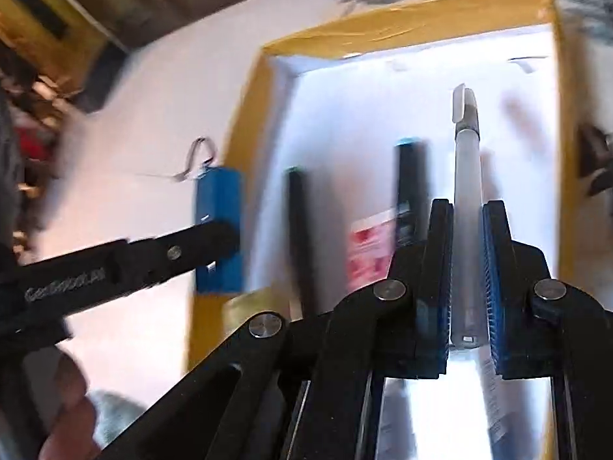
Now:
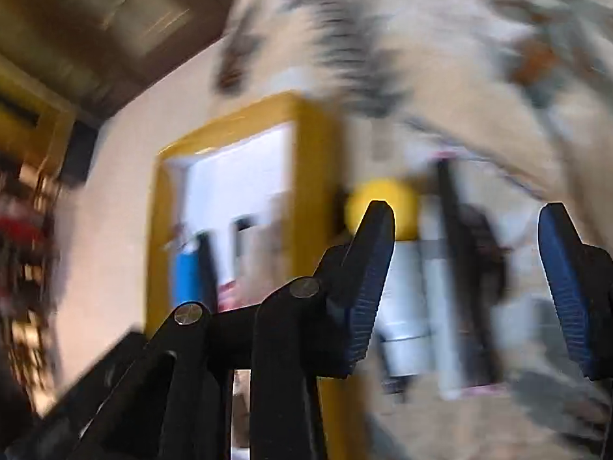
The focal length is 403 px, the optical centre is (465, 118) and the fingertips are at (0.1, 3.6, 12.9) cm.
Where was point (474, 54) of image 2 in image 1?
out of view
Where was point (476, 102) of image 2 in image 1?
out of view
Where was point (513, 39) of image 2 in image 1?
out of view
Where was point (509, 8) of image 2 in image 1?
out of view
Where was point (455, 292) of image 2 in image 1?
out of view
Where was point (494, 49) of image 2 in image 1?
out of view
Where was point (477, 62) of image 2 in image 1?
out of view
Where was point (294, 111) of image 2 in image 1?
[551, 10]
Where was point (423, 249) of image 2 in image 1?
out of view
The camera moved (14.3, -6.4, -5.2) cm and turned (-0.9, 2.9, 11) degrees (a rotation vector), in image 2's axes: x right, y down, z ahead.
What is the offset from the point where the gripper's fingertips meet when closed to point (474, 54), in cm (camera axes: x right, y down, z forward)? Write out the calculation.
Same point in image 1: out of view, so can't triangulate
Depth ≈ 26.5 cm
Right of the camera = (x - centre x) × depth / focal length = (474 - 465) × 26.5 / 403 = 0.6 cm
Down from the camera = (y - centre y) × depth / focal length = (54 - 118) × 26.5 / 403 = -4.2 cm
From the fingertips = (right, down, depth) - fingertips = (0.6, -4.2, 26.5) - (0.1, 3.6, 12.9) = (0.5, -7.8, 13.6) cm
Is that point where the fingertips would close? no
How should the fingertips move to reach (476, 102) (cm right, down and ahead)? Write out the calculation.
Same point in image 1: out of view, so can't triangulate
Depth ≈ 25.0 cm
Right of the camera = (x - centre x) × depth / focal length = (476 - 465) × 25.0 / 403 = 0.7 cm
Down from the camera = (y - centre y) × depth / focal length = (102 - 118) × 25.0 / 403 = -1.0 cm
From the fingertips = (right, down, depth) - fingertips = (0.7, -1.0, 25.0) - (0.1, 3.6, 12.9) = (0.6, -4.6, 12.1) cm
Is that point where the fingertips would close? no
